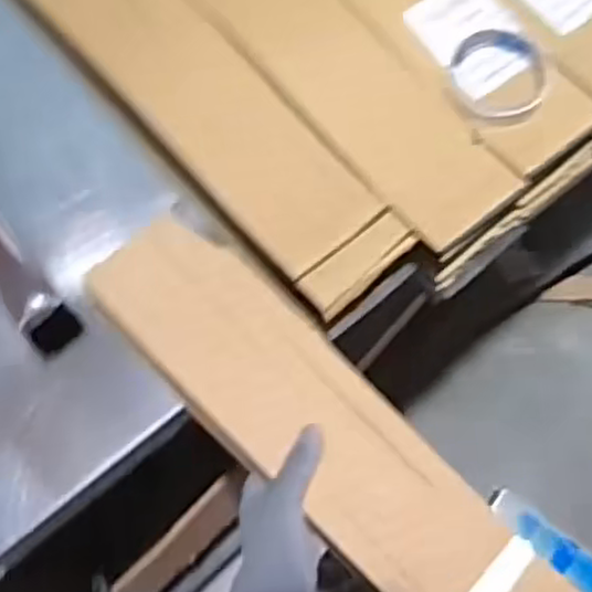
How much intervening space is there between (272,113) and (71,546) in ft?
2.623

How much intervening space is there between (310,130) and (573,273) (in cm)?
103.0

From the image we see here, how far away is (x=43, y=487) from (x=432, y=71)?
475 millimetres

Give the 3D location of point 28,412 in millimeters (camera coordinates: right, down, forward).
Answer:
(-218, 96, 633)

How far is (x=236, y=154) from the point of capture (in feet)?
2.151

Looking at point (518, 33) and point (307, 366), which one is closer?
point (307, 366)

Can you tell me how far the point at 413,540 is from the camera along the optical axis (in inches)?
21.51

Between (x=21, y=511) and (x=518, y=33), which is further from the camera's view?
(x=518, y=33)

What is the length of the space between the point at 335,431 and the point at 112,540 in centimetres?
77.1

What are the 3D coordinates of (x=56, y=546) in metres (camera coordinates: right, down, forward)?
(-0.357, 0.376, 1.147)

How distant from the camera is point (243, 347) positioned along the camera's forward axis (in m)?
0.601

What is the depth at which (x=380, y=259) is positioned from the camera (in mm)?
616

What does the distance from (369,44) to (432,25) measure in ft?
0.184

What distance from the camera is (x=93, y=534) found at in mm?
1195

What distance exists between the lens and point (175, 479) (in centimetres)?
128.5

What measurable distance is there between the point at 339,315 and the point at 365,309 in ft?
0.130

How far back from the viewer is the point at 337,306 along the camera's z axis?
0.600 meters

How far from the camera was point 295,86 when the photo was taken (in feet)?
2.211

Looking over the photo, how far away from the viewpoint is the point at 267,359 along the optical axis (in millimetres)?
598

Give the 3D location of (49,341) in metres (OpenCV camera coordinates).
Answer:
(-0.195, 0.038, 0.619)
